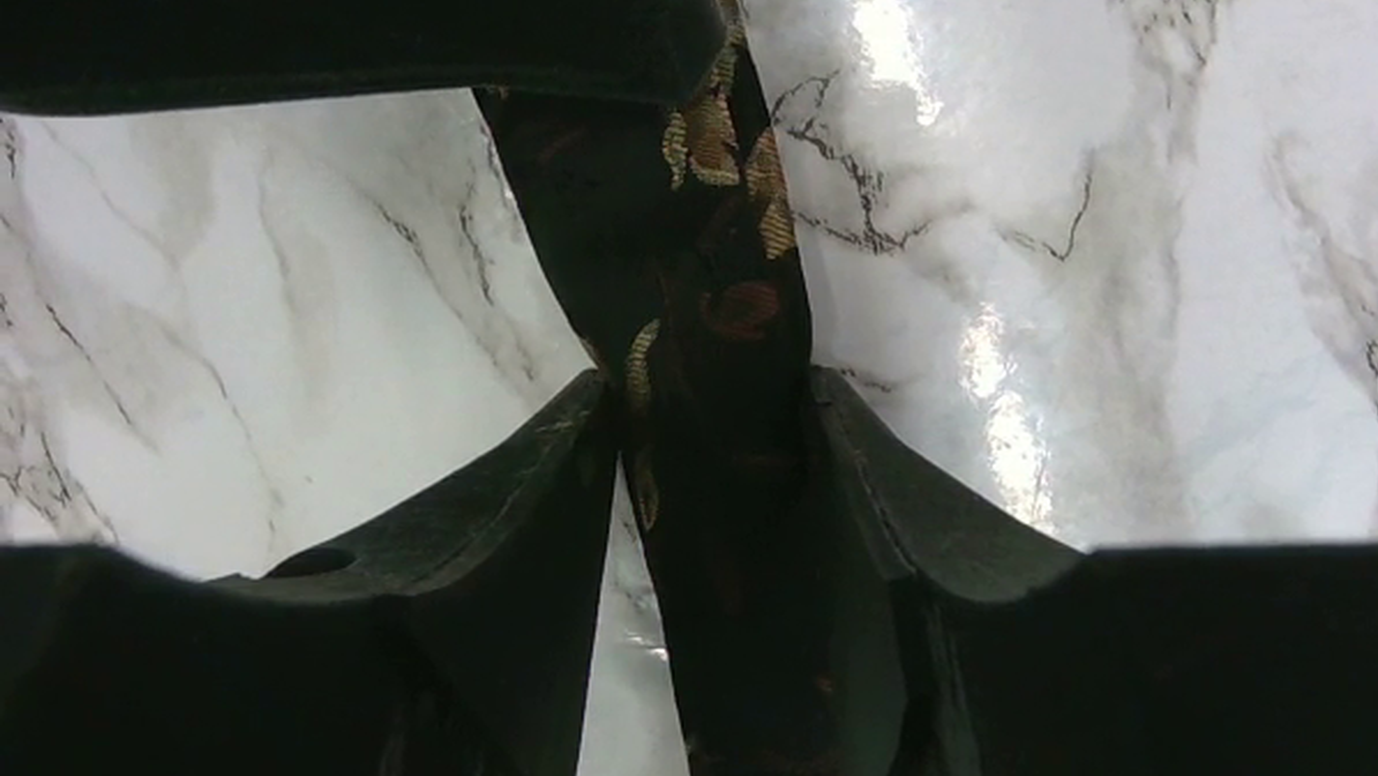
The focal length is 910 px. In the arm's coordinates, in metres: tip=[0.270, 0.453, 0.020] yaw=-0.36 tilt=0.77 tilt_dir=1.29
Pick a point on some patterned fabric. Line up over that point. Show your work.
Patterned fabric: pixel (654, 206)
Going straight down, the gripper lands at: (707, 390)
Offset right in the image ≈ -0.006 m
Offset up in the image ≈ 0.031 m
Image right, in the arm's axes = (cos(yaw), sin(yaw)) = (cos(-0.36), sin(-0.36)) = (0.936, -0.352)
Image up, in the arm's axes = (-sin(yaw), cos(yaw)) = (0.352, 0.936)
Move = offset right × image right + offset up × image up = -0.006 × (0.936, -0.352) + 0.031 × (0.352, 0.936) = (0.005, 0.031) m
New position = tip + move = (0.270, 0.453) + (0.005, 0.031) = (0.275, 0.484) m
Length of the move = √(0.005² + 0.031²) = 0.031 m
Lined up before moving (within 0.02 m)? 0.031 ≥ 0.02, so no
